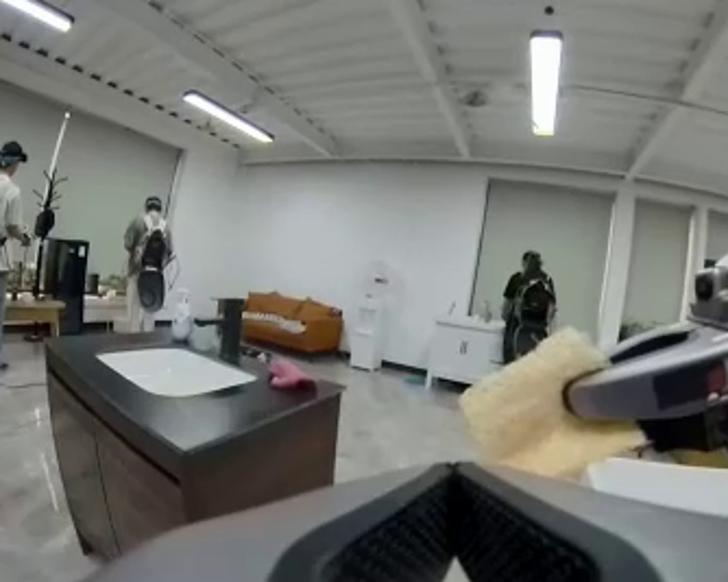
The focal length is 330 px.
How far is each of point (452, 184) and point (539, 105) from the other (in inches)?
76.40

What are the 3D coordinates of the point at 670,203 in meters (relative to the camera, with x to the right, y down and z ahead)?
(3.486, -1.110, 2.726)

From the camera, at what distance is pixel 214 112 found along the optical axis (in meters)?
3.211

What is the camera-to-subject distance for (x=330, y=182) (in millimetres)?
4774

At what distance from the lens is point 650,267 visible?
286.8 centimetres

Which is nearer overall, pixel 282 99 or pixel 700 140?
pixel 700 140

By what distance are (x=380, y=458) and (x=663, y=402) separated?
202.2 cm

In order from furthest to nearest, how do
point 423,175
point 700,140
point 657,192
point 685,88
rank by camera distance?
point 423,175 > point 657,192 > point 700,140 > point 685,88

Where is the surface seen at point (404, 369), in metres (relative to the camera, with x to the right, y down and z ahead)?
(0.496, 1.009, 4.113)

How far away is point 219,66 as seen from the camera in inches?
109.57

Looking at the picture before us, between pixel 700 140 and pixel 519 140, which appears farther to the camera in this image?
pixel 519 140

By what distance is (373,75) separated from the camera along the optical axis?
2.804m

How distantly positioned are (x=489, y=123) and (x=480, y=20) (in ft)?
4.822

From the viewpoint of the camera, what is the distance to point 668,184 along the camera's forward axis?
2697mm

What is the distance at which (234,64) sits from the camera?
2903 mm

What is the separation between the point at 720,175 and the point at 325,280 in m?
5.186

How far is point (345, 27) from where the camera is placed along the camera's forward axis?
2.213 meters

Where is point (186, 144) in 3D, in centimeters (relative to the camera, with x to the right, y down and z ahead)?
(-276.0, -219.2, 473.6)

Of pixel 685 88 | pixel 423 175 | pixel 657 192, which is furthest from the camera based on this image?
pixel 423 175

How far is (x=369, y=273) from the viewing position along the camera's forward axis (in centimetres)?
412.8

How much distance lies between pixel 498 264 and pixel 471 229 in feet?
1.786

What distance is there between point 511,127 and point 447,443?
3.200 metres

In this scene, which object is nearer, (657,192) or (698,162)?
(698,162)
